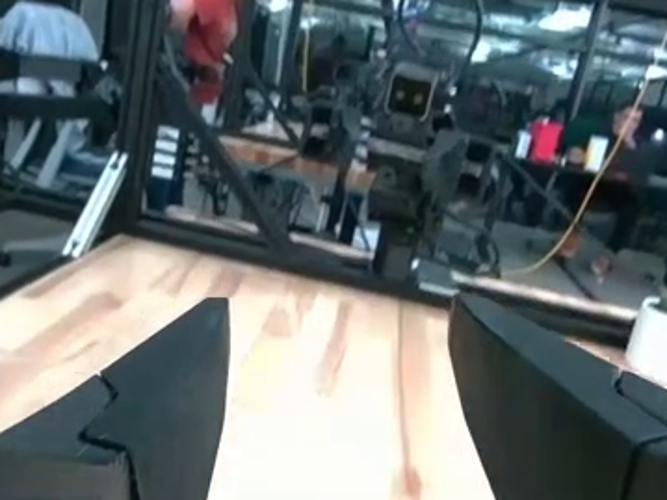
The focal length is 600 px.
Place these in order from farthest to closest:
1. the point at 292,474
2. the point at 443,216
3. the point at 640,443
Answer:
the point at 443,216 → the point at 292,474 → the point at 640,443

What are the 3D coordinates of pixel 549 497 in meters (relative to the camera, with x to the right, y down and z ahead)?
(0.026, 0.030, 0.077)

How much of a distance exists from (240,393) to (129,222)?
1.273 ft

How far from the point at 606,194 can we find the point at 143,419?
4.602m

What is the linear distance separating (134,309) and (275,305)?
15.5 cm

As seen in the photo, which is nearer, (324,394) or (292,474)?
(292,474)

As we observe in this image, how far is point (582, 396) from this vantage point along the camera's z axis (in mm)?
70

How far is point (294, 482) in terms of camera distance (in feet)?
1.291

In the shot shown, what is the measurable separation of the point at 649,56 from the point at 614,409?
5.138 m

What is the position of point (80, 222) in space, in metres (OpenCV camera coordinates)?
(-0.301, -0.033, 0.700)

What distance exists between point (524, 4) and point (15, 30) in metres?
3.554

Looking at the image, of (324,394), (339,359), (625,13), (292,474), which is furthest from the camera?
(625,13)

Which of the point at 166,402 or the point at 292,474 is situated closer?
the point at 166,402

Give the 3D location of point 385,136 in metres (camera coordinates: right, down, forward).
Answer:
(0.051, -0.113, 0.605)

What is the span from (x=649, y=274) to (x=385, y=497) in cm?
453.7

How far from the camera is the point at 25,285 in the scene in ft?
1.895

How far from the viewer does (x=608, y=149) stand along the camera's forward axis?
13.483ft

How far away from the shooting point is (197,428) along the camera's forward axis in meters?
0.085

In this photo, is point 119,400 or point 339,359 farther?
point 339,359

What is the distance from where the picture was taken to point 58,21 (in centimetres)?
238.1

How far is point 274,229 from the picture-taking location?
776 millimetres

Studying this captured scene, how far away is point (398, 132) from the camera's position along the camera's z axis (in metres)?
0.605

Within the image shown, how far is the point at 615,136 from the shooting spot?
14.081 feet
